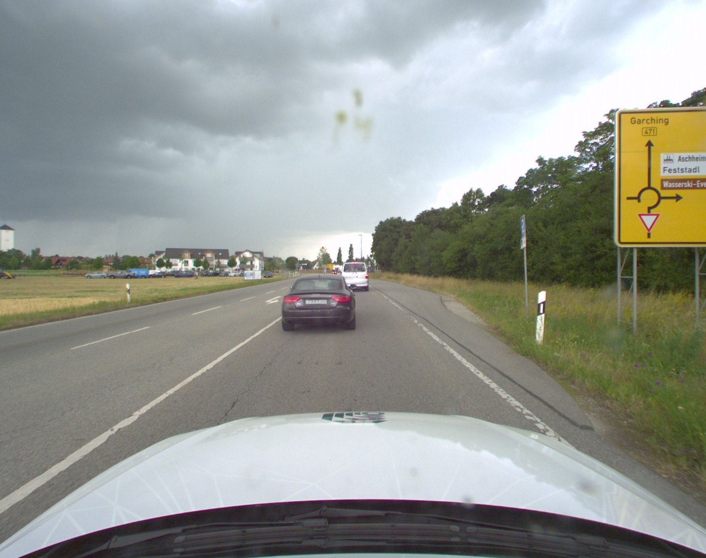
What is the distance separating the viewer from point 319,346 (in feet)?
24.8

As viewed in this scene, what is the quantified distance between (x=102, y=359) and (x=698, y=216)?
39.7 feet

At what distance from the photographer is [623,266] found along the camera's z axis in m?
18.2

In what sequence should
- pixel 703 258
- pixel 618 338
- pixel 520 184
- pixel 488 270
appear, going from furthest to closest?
pixel 520 184 → pixel 488 270 → pixel 703 258 → pixel 618 338

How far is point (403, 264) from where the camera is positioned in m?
58.9

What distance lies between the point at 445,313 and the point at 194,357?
8710mm

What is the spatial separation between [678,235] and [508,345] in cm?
445

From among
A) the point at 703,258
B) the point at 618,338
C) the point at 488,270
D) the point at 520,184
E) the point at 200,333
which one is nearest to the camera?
the point at 618,338

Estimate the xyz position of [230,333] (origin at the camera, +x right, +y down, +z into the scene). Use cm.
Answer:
(-302, 131, 941)

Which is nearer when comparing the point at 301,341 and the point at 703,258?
the point at 301,341

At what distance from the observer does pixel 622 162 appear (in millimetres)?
8211

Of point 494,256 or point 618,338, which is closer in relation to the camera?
point 618,338

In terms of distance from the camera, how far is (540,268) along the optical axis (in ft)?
76.9

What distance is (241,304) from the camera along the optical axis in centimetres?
1790

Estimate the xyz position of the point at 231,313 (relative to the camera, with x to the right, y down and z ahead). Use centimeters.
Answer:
(-444, 123, 1401)

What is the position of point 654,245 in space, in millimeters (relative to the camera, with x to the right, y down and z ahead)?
(6431, -719, 8229)

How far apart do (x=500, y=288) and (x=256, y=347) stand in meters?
20.8

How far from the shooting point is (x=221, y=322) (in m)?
11.3

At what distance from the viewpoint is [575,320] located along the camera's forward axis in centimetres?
895

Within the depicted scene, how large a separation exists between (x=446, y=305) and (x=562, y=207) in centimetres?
1397

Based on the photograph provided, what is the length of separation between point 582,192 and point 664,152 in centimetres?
1738

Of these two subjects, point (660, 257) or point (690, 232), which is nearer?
point (690, 232)

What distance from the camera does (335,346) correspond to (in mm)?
7798
